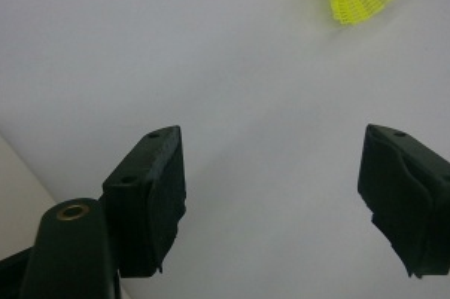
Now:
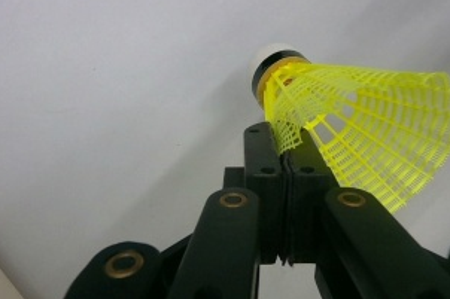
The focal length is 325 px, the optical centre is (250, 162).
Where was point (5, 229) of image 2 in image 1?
hidden
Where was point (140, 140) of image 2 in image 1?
[192, 152]
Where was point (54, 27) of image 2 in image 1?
[125, 60]
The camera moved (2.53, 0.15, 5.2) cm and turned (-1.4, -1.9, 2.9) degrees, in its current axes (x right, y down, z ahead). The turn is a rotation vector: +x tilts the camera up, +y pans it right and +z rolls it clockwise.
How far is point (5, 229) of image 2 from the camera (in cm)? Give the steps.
Match in image 1: hidden, so can't triangulate
Depth by eye: about 16.1 cm
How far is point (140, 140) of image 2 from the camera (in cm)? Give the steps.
Match in image 1: (192, 152)
Lens distortion: small
Corrected for the turn = (192, 152) rotated by (1.4, 1.9, -2.9) degrees = (202, 147)
Disparity in x = 202 - 140 = 62 px
Pixels from centre = 202 - 250 = -48 px
Depth = (focal length * move right - pixels from centre * move ahead) / disparity = (325 * 2.53 - (-48) * 5.2) / 62 = (822.25 - (-249.6)) / 62 = 1071.85 / 62 = 17.3 cm
